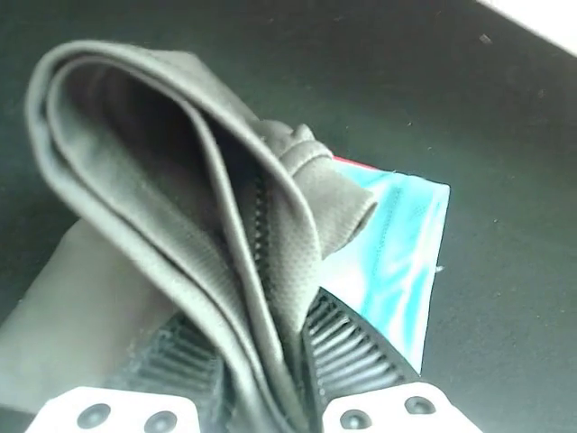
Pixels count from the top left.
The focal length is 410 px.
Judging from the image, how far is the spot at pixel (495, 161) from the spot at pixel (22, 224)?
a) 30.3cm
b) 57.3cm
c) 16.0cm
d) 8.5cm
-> a)
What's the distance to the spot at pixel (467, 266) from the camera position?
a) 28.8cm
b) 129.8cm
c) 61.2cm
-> a)
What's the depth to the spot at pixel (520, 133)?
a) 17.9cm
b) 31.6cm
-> b)
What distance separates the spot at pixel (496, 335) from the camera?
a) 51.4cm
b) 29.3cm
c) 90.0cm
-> b)
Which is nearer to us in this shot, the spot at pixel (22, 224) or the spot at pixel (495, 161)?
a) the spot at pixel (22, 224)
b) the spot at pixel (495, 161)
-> a)
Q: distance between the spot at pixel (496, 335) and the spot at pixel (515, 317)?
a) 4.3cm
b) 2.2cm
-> b)
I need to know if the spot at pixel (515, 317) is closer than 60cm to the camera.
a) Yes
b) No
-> a)
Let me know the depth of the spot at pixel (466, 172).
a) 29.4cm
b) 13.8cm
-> a)
